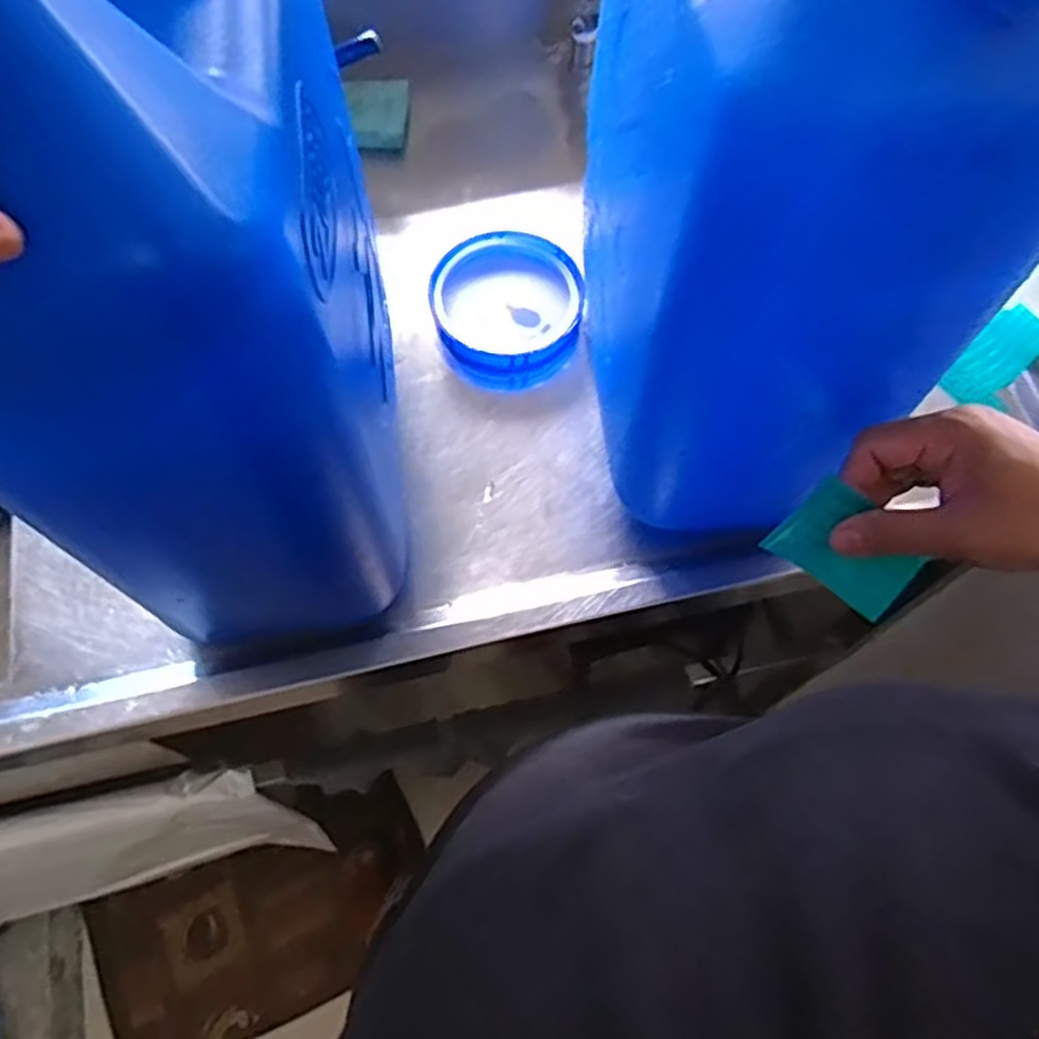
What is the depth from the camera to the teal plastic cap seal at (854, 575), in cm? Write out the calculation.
Opposite edges: (796, 510), (901, 595)
Actual size across the line of sight ≈ 6.8 cm
Size in pixels = √((901 - 796)² + (595 - 510)²) = 135 px
Focal length ≈ 820 px
Distance from the camera = focal length · actual size / size in pixels = 820 · 6.8 / 135 = 41.3 cm
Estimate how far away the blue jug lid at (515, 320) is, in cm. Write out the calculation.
Opposite edges: (505, 231), (505, 391)
Actual size across the line of sight ≈ 13.2 cm
Size in pixels = 391 - 231 = 160 px
Distance from the camera = focal length · actual size / size in pixels = 820 · 13.2 / 160 = 67.7 cm
